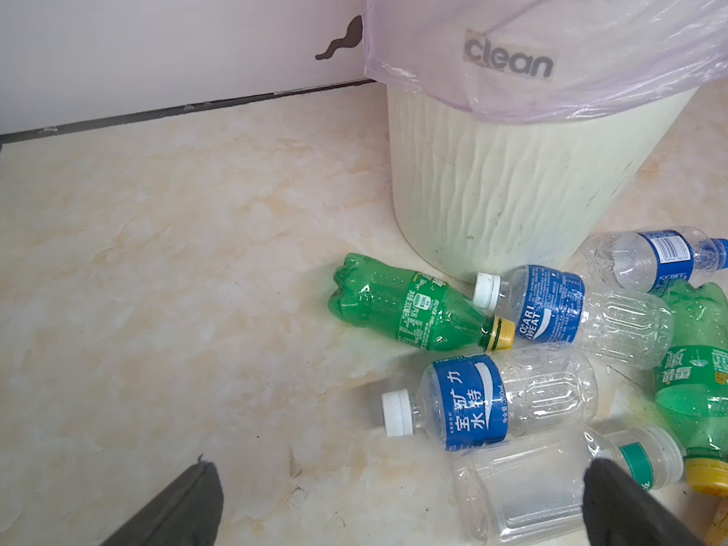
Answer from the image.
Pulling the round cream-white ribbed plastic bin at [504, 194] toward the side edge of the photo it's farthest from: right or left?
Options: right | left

left

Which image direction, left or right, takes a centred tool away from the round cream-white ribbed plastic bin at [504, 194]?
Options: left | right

left

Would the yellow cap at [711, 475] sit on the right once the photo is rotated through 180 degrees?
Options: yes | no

no

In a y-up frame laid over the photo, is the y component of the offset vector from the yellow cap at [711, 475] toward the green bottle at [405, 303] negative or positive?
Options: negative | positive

positive

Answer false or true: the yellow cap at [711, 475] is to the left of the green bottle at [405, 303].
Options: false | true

false

